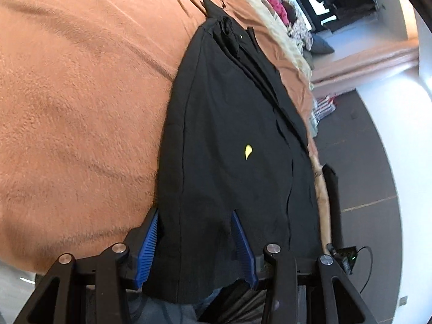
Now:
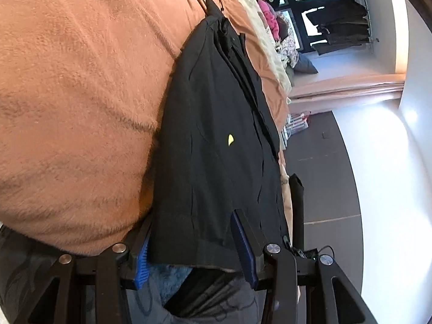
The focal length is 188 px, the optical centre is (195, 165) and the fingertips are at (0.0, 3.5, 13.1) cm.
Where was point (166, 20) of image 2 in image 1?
[159, 39]
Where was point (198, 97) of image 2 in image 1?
[201, 118]
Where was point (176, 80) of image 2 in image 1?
[172, 107]
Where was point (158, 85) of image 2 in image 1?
[159, 120]
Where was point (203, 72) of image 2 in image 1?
[202, 88]
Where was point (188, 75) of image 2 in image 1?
[186, 96]
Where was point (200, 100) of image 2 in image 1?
[203, 121]
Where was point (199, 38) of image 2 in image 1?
[195, 50]
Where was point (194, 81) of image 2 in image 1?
[195, 100]
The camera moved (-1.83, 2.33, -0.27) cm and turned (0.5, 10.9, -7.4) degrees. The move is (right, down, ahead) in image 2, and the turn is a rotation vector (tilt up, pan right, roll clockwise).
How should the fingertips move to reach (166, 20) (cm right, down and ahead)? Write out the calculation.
Match in image 1: (159, 39)
Lens distortion: too large to triangulate
Depth by eye: about 15.3 cm
Right of the camera: about -3.0 cm
Down from the camera: about -15.4 cm
Offset = (right, down, depth) - fingertips = (-3.0, -15.4, 15.3) - (0.0, 3.5, 13.1) = (-3.0, -18.9, 2.2) cm
Between the fingers? no
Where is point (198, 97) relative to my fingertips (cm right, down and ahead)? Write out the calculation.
Match in image 1: (201, 118)
Lens distortion: too large to triangulate
Depth by eye: about 15.9 cm
Right of the camera: about 0.3 cm
Down from the camera: about -6.1 cm
Offset = (right, down, depth) - fingertips = (0.3, -6.1, 15.9) - (0.0, 3.5, 13.1) = (0.3, -9.6, 2.8) cm
Between the fingers? no
